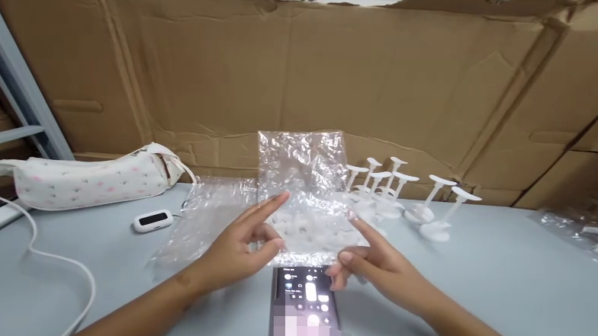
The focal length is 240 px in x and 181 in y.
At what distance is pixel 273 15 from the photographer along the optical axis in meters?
0.378

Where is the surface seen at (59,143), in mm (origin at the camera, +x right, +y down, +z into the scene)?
(-510, -70, 460)

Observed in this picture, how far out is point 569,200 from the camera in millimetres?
610

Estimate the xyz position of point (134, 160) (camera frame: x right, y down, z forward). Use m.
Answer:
(-0.302, -0.017, 0.409)

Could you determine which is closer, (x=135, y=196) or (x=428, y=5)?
(x=428, y=5)

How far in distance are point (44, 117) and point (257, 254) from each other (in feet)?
1.787

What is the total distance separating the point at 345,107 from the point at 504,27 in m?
0.278

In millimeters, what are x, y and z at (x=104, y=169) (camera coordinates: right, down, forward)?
(-338, 4, 384)

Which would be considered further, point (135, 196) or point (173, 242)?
point (135, 196)

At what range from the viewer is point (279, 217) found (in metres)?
0.428

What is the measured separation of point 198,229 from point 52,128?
41.2 cm

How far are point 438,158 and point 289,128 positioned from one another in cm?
33.5

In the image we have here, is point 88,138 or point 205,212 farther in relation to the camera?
point 88,138

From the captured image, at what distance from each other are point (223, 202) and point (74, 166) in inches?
10.41

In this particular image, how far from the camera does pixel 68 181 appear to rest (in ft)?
1.207

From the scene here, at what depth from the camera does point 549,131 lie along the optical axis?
509 mm

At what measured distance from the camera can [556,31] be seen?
1.330ft

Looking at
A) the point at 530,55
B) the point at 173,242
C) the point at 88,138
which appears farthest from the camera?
the point at 88,138

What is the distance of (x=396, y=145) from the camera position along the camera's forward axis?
1.776 feet

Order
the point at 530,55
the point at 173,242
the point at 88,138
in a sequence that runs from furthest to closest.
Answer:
the point at 88,138, the point at 530,55, the point at 173,242

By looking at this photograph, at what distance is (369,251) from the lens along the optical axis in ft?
0.992

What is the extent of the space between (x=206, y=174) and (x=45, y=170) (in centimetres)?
27.7

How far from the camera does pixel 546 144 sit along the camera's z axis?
1.725 feet
